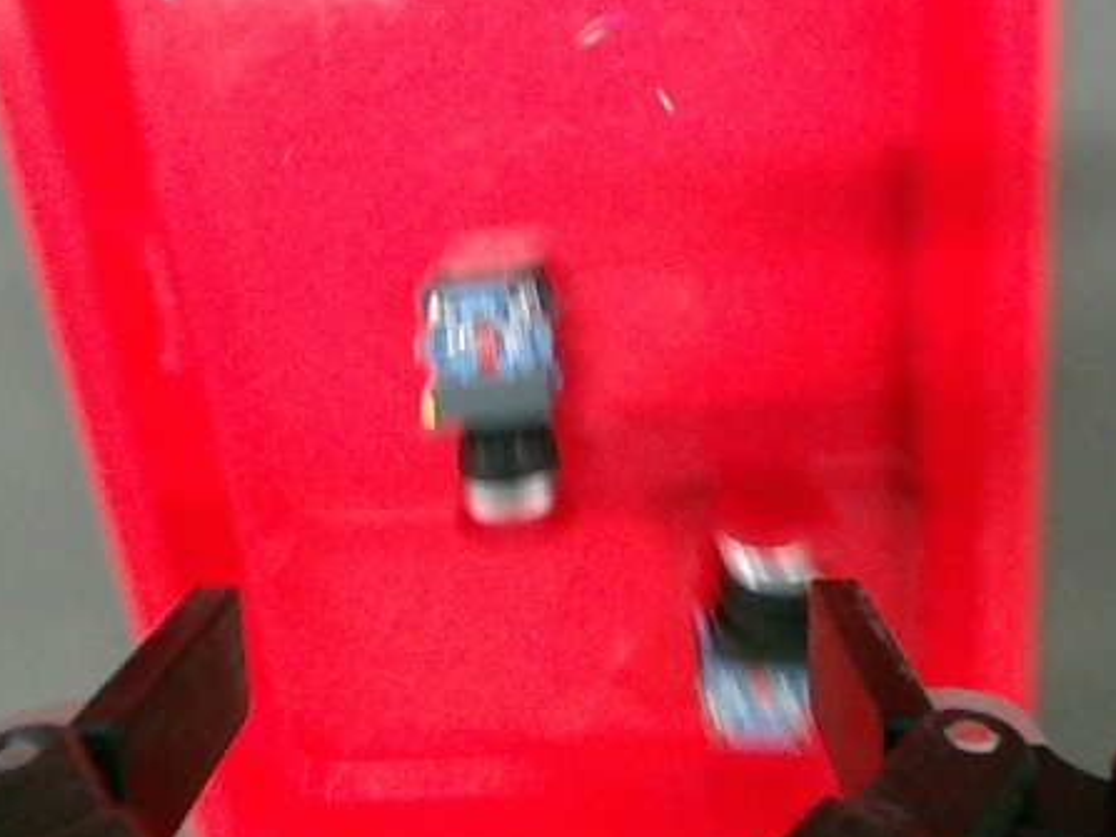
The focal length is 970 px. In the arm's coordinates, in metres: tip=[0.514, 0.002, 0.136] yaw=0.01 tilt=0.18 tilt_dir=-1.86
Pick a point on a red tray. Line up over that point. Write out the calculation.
Red tray: at (692, 13)
Spot straight below the gripper: (581, 371)
Offset right in the image ≈ 0.032 m
Offset up in the image ≈ 0.105 m
Image right, in the arm's axes = (cos(yaw), sin(yaw)) = (cos(0.01), sin(0.01)) = (1.000, 0.010)
Image up, in the arm's axes = (-sin(yaw), cos(yaw)) = (-0.010, 1.000)
Move = offset right * image right + offset up * image up = 0.032 * (1.000, 0.010) + 0.105 * (-0.010, 1.000) = (0.031, 0.105) m
New position = tip + move = (0.514, 0.002) + (0.031, 0.105) = (0.545, 0.107) m
Length of the move = sqrt(0.031^2 + 0.105^2) = 0.109 m
Already lined up (within 0.02 m)? 0.109 >= 0.02, so no
